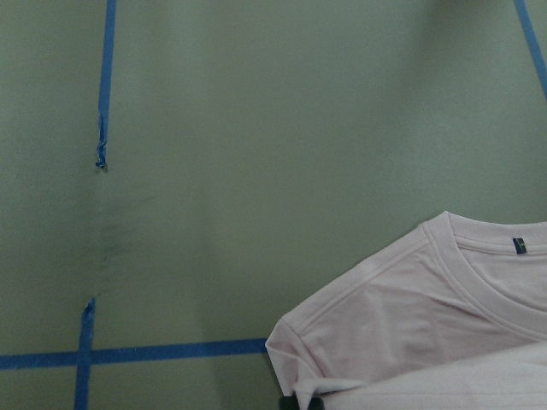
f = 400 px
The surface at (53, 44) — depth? ~376 mm
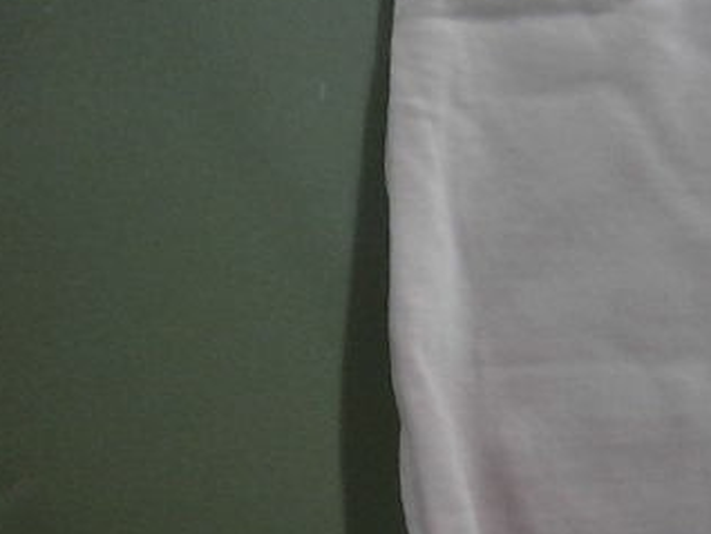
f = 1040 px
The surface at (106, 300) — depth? ~173 mm
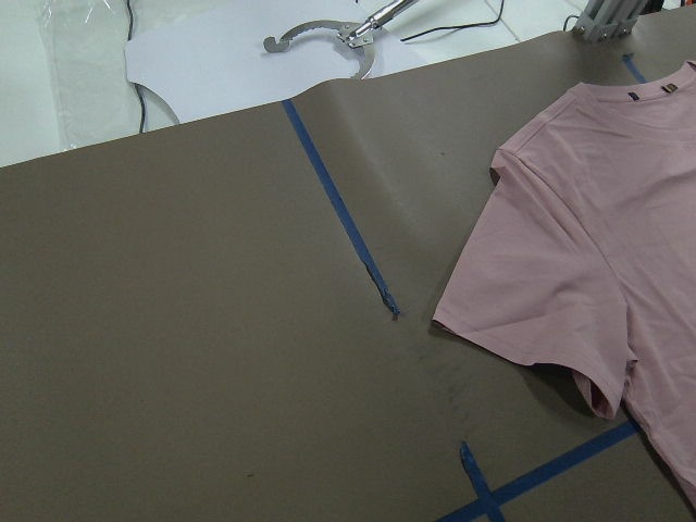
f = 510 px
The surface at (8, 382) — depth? ~355 mm
